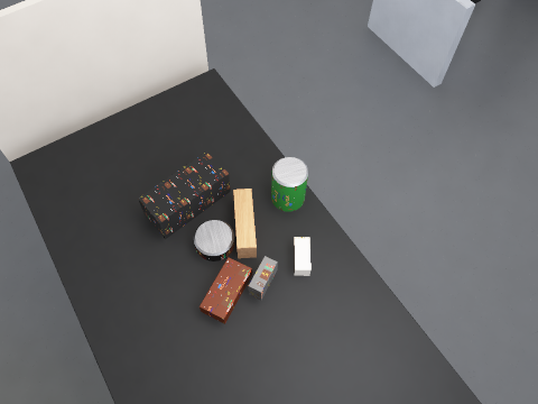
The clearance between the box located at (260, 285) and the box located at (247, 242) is 2.4 centimeters.
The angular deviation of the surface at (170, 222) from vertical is 1 degree.
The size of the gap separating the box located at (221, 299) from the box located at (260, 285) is 1.3 centimeters.
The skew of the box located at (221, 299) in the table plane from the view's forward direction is 25 degrees.
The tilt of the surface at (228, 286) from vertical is 90 degrees.
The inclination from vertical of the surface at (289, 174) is 90 degrees.
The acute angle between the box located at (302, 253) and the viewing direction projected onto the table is 1 degree.
